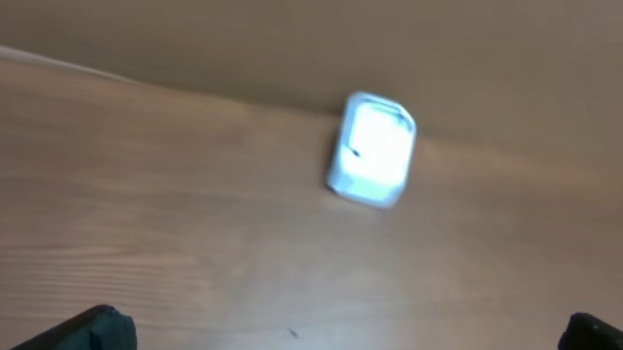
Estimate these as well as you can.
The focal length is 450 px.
What depth would a depth sensor at the camera report for pixel (339, 206)? A rough figure will do. Reply in plain English. -> Roughly 63 cm from the viewpoint.
Which object has the greater depth, pixel (556, 15) or pixel (44, 43)? Reply in plain English. -> pixel (44, 43)
Which sits closer to the camera, pixel (471, 47) or pixel (99, 65), in this frame? Reply in plain English. -> Should be pixel (471, 47).
Give me the range from the camera to pixel (8, 81). A rough figure will do. Reply in plain English. -> Pixel (8, 81) sits about 62 cm away.
Does the gap between the lens and pixel (518, 320) exceed 87 cm? Write 1 for yes and 0 for no. -> 0
Can you measure pixel (339, 206) to pixel (556, 15)? A rough figure will do. Reply in plain English. -> The distance is about 37 cm.
